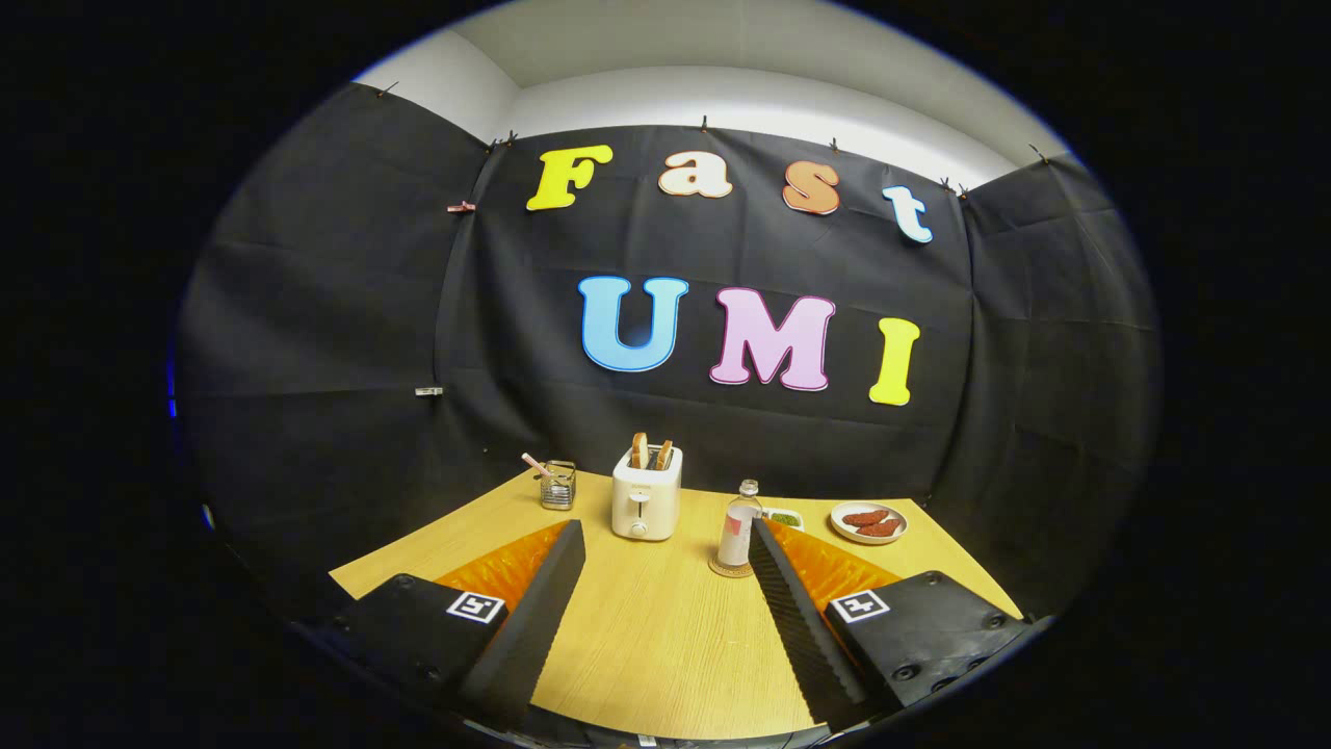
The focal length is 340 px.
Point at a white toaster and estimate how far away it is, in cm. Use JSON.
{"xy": [645, 492], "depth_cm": 57.5}
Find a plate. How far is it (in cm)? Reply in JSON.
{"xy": [847, 508], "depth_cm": 72.7}
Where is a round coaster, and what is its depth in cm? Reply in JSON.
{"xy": [723, 570], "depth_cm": 49.2}
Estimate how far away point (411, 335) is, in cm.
77.4
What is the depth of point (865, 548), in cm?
55.1
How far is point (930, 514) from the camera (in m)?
0.93
